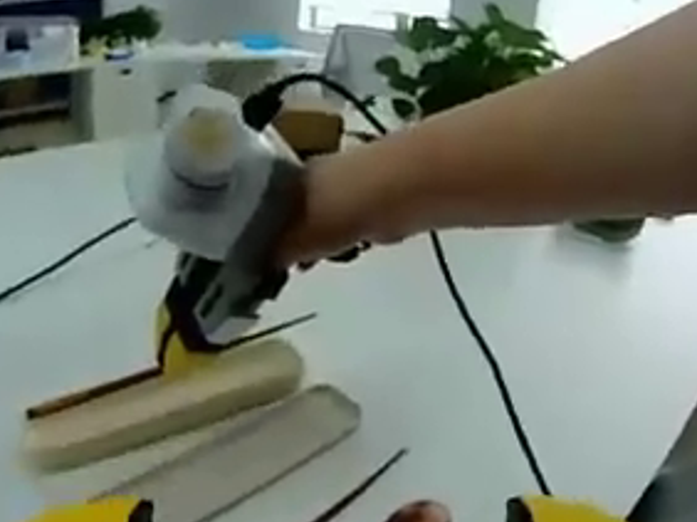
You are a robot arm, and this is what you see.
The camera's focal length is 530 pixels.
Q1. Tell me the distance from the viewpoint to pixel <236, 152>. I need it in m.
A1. 0.219 m

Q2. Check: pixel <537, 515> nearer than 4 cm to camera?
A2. No

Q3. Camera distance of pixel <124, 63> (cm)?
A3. 260.0 cm

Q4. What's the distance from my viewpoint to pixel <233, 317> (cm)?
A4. 30.2 cm

